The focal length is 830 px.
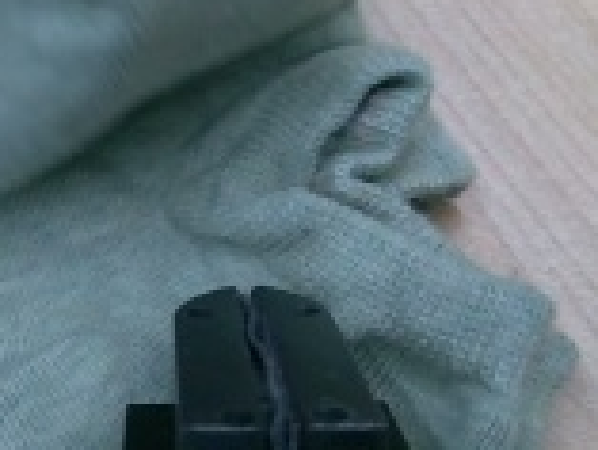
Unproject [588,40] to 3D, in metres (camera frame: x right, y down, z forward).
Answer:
(0.043, -0.028, 0.138)

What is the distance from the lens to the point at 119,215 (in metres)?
0.11

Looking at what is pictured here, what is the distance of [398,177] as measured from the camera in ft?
0.37

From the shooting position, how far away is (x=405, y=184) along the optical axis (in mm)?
111

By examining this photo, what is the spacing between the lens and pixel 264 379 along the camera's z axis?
81 millimetres

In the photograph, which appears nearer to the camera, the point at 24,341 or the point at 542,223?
the point at 24,341

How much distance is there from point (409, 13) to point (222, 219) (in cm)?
5.6

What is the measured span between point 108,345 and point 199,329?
21mm

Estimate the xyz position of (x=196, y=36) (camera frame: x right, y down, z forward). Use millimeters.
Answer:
(-14, -25, 113)

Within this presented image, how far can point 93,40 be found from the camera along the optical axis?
0.10 meters

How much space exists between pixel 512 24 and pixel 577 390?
0.194ft

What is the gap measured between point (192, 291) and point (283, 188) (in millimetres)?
18

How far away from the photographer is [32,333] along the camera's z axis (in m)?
0.10

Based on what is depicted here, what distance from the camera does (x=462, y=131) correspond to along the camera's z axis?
13.2cm

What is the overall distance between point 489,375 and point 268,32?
5.2 cm

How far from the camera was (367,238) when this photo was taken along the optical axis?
10.3 centimetres

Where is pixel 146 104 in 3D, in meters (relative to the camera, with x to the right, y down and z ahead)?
(-0.022, -0.017, 0.120)

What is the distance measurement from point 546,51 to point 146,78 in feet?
0.21

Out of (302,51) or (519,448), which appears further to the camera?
(302,51)

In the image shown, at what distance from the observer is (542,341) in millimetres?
110

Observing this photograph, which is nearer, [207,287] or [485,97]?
[207,287]
